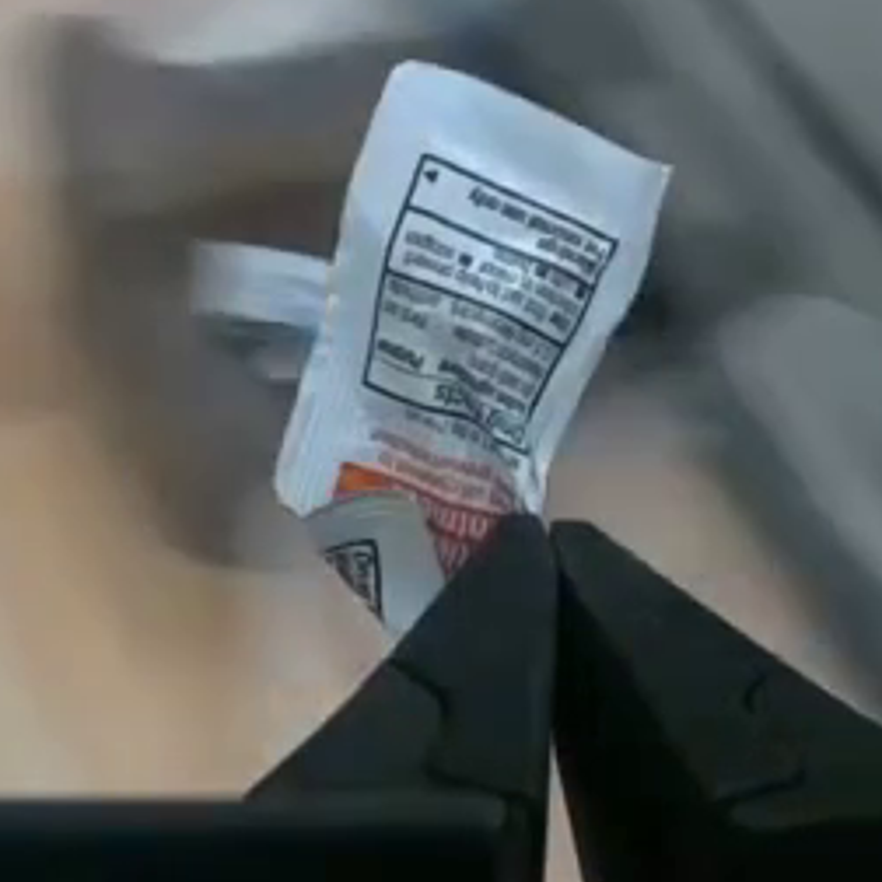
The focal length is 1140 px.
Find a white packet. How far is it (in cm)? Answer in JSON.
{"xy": [502, 204], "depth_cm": 11.4}
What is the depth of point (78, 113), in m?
0.31
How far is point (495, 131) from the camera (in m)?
0.11
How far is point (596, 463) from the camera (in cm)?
35.6
